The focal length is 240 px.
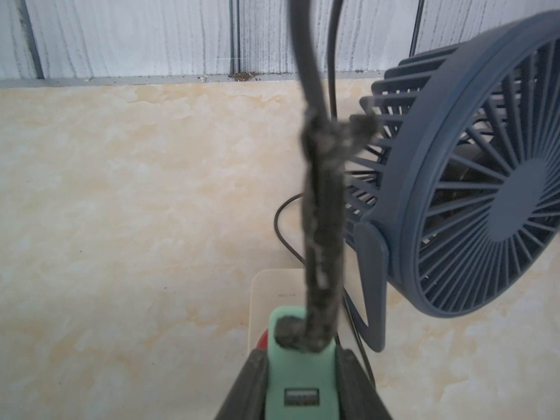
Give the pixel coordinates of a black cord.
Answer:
[321,218]

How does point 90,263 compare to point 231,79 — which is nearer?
point 90,263

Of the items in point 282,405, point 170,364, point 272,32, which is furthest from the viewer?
point 272,32

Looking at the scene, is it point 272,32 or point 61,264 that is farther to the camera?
point 272,32

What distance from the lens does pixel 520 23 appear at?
75 mm

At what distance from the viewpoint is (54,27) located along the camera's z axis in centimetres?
26.5

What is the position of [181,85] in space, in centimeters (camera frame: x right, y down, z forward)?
(-10.0, -11.9, 25.5)

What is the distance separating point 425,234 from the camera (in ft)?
0.274

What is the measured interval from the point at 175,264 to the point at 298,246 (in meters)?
0.089

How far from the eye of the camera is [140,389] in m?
0.137

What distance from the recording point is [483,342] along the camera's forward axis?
0.480 ft

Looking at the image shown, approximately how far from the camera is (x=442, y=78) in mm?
79

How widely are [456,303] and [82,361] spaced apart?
211 millimetres

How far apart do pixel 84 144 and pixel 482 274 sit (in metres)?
0.302

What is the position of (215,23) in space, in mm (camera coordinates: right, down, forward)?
(-69, -190, 271)

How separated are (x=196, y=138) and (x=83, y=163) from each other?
94mm

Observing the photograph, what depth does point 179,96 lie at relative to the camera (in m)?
0.248

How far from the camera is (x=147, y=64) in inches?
11.39
